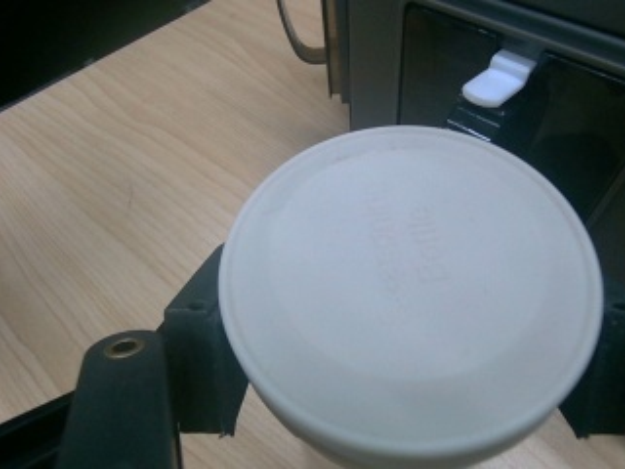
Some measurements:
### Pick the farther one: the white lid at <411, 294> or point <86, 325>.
Point <86, 325>.

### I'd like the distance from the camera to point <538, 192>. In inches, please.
Roughly 3.2 in.

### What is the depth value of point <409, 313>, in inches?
Roughly 2.7 in.

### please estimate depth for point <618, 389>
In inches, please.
Roughly 2.7 in.

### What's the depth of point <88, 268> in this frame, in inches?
Roughly 11.7 in.

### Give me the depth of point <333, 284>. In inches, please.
Roughly 2.9 in.

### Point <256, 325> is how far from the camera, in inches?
Roughly 2.8 in.

